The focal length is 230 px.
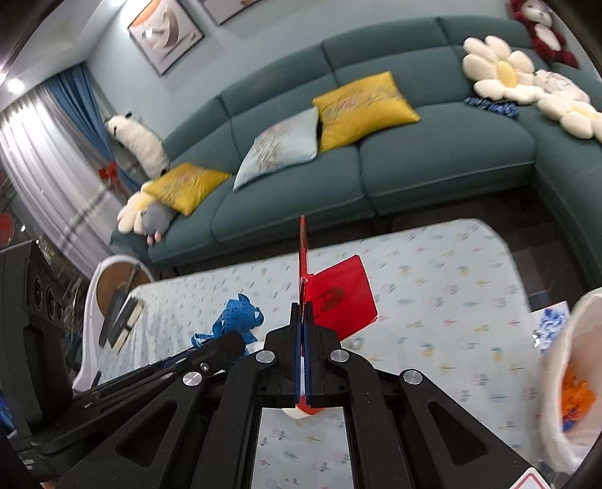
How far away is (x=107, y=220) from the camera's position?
4.527ft

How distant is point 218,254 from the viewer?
3.723ft

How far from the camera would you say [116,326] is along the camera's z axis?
66.2 cm

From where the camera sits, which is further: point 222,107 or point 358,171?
point 222,107

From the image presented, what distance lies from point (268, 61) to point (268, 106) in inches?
12.83

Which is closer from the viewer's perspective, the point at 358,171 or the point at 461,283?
the point at 461,283

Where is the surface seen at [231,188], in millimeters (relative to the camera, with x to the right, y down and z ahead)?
(-385, -351, 1194)

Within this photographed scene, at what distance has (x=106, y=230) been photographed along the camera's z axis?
136.5 cm

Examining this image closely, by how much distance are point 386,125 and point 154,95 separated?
177.3cm

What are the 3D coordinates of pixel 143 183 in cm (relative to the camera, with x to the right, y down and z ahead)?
(-143.2, -62.3, 167.7)

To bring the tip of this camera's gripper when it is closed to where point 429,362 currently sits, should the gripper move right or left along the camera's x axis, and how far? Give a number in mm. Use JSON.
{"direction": "right", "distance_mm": 157}

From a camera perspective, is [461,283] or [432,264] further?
[432,264]

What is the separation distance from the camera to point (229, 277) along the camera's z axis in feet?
1.821

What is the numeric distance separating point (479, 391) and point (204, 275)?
662 millimetres

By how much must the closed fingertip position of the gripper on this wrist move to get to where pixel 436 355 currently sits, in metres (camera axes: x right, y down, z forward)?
(0.168, 0.093, 0.110)

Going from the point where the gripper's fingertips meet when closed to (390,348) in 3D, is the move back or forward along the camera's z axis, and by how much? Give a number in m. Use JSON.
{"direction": "forward", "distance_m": 0.149}

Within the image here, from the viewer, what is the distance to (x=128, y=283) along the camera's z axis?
1.194 metres

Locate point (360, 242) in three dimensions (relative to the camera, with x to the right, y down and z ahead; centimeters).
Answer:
(11.0, -2.0, 43.5)

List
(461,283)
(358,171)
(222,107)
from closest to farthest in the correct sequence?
(461,283) < (358,171) < (222,107)

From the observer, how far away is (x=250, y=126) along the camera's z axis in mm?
1239

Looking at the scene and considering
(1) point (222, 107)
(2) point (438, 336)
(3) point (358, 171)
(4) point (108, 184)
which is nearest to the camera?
(2) point (438, 336)

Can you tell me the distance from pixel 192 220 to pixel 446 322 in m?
1.200

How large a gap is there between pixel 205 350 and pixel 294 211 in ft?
2.530

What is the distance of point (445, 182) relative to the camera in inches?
24.99

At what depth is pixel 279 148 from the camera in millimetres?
915

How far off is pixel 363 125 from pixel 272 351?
3.041ft

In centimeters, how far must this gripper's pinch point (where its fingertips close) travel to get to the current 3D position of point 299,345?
3.7
